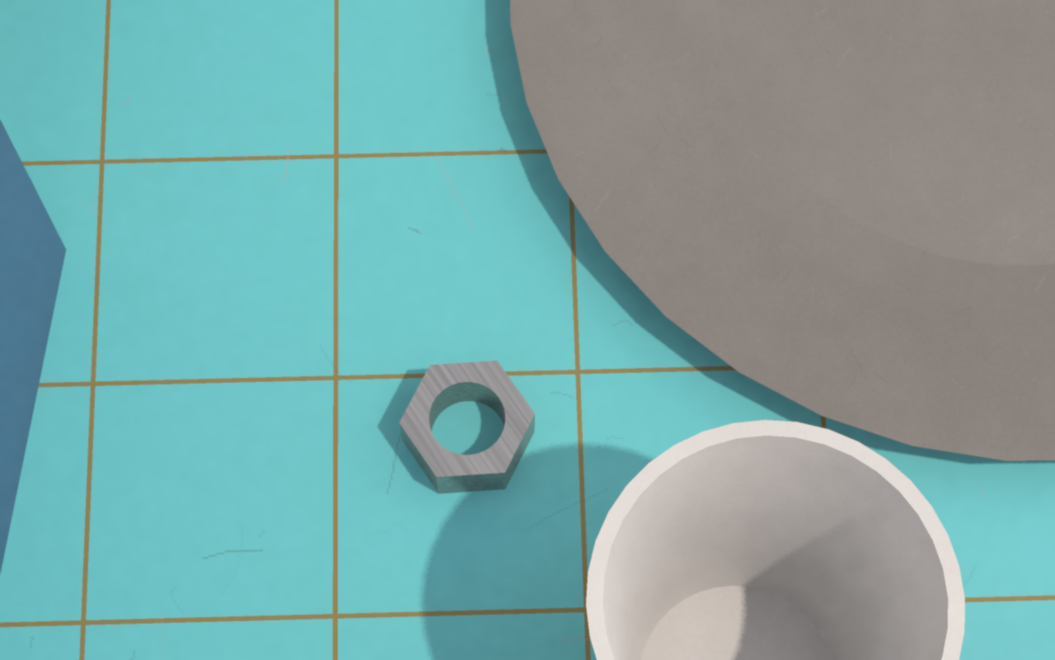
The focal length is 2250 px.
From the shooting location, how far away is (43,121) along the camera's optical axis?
529 millimetres

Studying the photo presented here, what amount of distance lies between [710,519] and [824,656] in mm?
52

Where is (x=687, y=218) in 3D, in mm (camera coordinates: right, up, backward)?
(36, 25, -508)

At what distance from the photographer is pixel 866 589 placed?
1.479 ft

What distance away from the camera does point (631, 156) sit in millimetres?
513

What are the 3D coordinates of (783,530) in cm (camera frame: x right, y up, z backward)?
(5.2, -4.1, -45.7)

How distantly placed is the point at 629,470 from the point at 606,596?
89 millimetres

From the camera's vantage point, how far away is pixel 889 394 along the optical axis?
1.616 ft

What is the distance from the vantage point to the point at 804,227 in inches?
20.18

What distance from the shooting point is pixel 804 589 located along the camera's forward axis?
0.48m

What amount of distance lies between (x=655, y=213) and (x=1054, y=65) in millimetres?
104

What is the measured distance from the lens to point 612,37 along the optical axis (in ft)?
1.72

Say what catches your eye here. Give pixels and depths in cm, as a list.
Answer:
- nut (454, 390): 49.7 cm

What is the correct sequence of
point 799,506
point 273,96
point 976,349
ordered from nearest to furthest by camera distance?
point 799,506 < point 976,349 < point 273,96

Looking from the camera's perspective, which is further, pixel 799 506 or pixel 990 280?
pixel 990 280

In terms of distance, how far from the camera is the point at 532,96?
0.52 metres

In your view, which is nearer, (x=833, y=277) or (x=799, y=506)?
(x=799, y=506)

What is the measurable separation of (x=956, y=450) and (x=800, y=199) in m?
0.07
